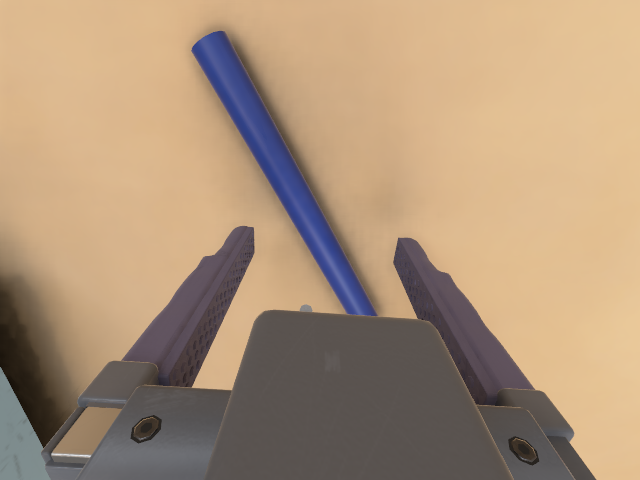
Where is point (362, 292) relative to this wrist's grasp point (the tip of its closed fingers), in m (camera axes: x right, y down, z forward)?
(0.027, 0.034, 0.035)

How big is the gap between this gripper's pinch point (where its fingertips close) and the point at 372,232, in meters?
0.046

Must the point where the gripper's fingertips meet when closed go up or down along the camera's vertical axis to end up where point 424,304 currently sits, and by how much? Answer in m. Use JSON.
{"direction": "down", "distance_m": 0.023}

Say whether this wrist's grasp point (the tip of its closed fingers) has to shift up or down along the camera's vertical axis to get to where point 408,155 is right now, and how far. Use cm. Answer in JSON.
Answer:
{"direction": "up", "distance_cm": 5.5}

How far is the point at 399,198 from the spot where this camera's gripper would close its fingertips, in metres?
0.061

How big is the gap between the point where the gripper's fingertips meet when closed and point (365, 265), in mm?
54

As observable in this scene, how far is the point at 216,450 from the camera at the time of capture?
0.030 m

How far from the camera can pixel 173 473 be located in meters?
0.046

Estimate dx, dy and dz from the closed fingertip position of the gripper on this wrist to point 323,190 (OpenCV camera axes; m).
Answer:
(-0.001, -0.035, 0.020)

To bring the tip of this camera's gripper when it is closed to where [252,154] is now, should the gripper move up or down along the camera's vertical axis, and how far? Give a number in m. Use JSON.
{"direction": "up", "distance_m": 0.052}

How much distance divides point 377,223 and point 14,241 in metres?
0.257

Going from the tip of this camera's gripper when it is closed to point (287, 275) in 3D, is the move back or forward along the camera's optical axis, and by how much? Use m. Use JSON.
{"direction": "forward", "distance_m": 0.047}

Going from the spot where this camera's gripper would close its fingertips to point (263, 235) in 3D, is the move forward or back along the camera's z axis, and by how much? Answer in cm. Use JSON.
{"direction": "forward", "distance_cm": 3.4}

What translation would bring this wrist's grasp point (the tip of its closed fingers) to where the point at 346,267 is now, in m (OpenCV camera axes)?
(0.015, 0.015, 0.025)

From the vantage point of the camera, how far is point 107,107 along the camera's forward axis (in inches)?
6.71

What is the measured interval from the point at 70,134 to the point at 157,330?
0.165 metres

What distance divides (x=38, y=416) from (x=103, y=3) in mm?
367

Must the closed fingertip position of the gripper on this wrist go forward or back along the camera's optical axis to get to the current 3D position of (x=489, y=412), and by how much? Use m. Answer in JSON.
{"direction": "back", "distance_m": 0.110}

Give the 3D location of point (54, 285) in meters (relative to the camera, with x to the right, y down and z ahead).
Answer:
(-0.203, 0.035, 0.223)

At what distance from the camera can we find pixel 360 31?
15.3 cm
